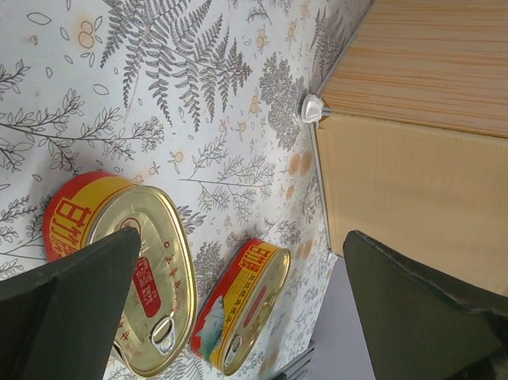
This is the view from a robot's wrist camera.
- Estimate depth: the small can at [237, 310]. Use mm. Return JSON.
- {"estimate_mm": 336}
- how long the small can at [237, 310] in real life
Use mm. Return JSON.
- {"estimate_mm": 134}
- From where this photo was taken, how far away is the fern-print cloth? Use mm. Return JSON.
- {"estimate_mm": 233}
